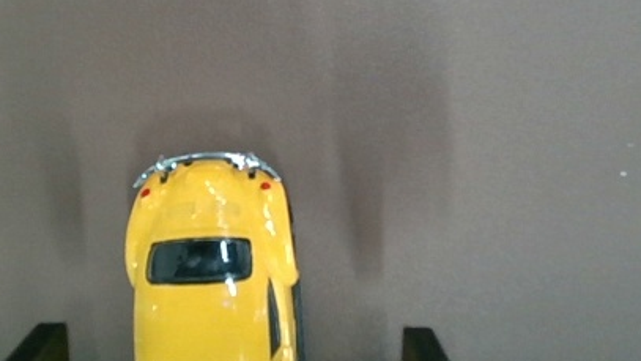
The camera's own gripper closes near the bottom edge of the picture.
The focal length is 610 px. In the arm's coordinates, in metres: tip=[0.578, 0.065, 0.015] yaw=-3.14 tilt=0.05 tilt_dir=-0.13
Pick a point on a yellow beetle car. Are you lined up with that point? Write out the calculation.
Yellow beetle car: at (211, 270)
Where the gripper would land: (240, 344)
Error right in the picture ≈ -0.005 m
Error up in the picture ≈ 0.026 m
Picture right, in the arm's axes = (cos(yaw), sin(yaw)) = (cos(-3.14), sin(-3.14)) = (-1.000, -0.002)
Picture up, in the arm's axes = (-sin(yaw), cos(yaw)) = (0.002, -1.000)
Move = error right × picture right + error up × picture up = -0.005 × (-1.000, -0.002) + 0.026 × (0.002, -1.000) = (0.005, -0.026) m
Target = tip + move = (0.578, 0.065) + (0.005, -0.026) = (0.583, 0.039) m
Distance to move = √(0.005² + (-0.026)²) = 0.026 m
Lined up (within 0.02 m)? 0.026 ≥ 0.02, so no
